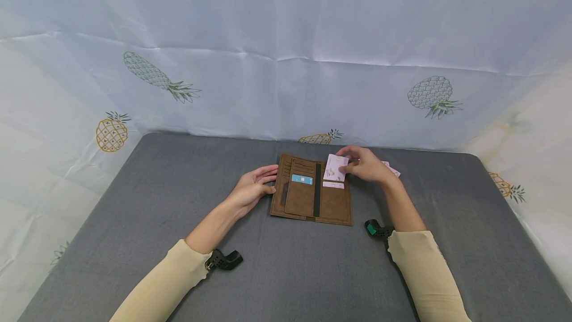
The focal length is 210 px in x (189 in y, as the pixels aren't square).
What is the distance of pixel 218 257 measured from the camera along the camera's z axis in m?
0.383

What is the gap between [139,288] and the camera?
328mm

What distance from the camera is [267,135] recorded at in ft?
1.994

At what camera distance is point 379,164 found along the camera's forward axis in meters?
0.455

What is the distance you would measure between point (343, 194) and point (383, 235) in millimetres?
133

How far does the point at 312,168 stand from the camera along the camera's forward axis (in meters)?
0.550

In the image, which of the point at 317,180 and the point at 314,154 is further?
the point at 314,154

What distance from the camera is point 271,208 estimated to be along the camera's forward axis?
470mm

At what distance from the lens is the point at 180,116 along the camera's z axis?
0.560m

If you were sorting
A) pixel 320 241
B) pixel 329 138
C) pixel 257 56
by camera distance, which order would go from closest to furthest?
pixel 257 56
pixel 320 241
pixel 329 138

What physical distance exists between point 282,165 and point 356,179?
0.651ft

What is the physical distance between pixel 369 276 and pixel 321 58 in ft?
1.580

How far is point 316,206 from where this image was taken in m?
0.491

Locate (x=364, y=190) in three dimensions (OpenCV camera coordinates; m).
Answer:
(0.198, 0.084, 0.521)

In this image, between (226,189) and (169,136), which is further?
(169,136)

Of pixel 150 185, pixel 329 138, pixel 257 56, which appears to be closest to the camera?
pixel 257 56

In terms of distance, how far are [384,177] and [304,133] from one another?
260mm

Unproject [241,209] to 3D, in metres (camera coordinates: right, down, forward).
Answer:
(-0.092, 0.112, 0.423)

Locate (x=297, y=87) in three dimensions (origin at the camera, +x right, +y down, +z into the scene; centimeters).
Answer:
(2.3, -17.8, 45.3)

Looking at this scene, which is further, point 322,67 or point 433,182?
point 433,182

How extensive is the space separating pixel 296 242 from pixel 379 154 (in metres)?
0.386

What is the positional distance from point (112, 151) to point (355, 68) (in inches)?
27.45

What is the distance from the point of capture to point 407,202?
40.3 cm
